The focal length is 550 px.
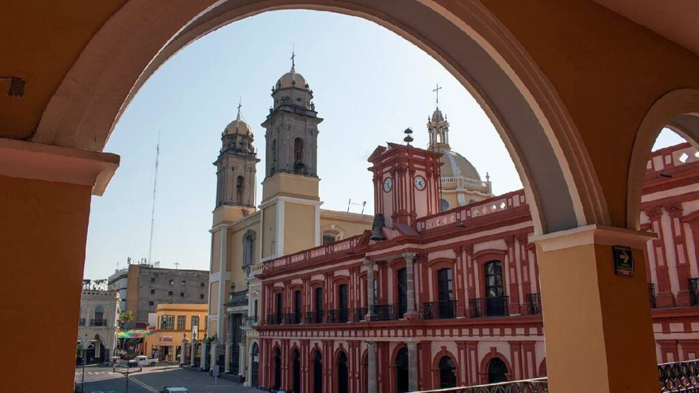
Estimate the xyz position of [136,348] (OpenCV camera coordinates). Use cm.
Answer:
(-1974, 1416, 5097)

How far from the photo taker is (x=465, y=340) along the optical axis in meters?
14.5

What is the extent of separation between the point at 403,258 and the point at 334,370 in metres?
5.64

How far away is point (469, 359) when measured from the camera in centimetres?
1438

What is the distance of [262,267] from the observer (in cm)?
2781

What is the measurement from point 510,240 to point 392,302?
4912 millimetres

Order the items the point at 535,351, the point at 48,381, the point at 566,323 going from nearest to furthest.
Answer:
the point at 48,381 → the point at 566,323 → the point at 535,351

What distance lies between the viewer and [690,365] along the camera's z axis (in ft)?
18.1

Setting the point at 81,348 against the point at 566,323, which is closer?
the point at 566,323

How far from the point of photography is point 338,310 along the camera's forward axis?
65.6 ft

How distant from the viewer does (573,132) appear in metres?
3.70

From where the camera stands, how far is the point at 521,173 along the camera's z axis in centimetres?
400

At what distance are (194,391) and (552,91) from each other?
2439cm

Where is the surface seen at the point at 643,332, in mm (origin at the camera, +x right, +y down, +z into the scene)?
(1975, 915, 3689)

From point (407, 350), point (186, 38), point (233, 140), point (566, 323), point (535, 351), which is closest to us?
point (186, 38)

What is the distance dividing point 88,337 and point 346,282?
1107 inches

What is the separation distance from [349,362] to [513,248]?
7.91 metres

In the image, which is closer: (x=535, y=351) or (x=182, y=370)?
(x=535, y=351)

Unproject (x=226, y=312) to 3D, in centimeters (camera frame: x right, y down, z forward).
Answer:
(-723, 687, 3241)

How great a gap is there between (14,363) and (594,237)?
331 centimetres

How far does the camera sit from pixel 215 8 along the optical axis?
8.95 feet

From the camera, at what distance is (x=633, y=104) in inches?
163

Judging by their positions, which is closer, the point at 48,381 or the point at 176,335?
the point at 48,381
